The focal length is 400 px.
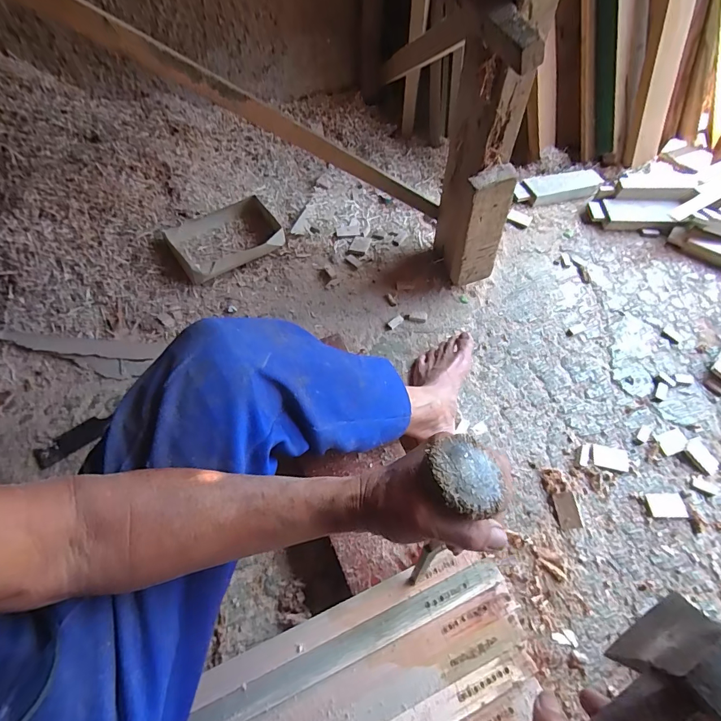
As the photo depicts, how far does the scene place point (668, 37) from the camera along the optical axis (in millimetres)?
913

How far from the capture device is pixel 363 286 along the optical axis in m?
0.869

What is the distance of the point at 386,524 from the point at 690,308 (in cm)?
91.5

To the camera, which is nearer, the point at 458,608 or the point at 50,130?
the point at 458,608

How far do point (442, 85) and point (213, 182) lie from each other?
59.2 cm

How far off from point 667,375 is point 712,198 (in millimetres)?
492

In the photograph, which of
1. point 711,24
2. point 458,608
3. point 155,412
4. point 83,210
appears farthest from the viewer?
point 711,24

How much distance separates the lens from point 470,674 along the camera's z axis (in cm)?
43.0

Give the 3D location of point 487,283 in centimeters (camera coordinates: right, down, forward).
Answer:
(27.7, -16.8, 87.9)

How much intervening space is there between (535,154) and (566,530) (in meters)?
0.926

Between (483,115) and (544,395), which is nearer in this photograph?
(483,115)

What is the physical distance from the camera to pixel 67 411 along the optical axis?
2.366 ft

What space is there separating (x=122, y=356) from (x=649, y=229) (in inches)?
47.14

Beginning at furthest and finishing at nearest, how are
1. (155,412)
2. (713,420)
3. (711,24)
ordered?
1. (711,24)
2. (713,420)
3. (155,412)

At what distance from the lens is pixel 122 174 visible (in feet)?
2.795

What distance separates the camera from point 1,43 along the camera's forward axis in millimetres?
814

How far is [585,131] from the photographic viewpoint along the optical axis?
1037 millimetres

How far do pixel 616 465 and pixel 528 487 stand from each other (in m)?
0.159

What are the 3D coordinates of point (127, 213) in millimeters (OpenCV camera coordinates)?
(-488, -307, 844)

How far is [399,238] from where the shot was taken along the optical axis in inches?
35.95

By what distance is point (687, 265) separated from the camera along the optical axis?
3.023ft

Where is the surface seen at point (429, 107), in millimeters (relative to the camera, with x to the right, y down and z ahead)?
(177, -651, 1039)

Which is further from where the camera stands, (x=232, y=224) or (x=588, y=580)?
(x=232, y=224)
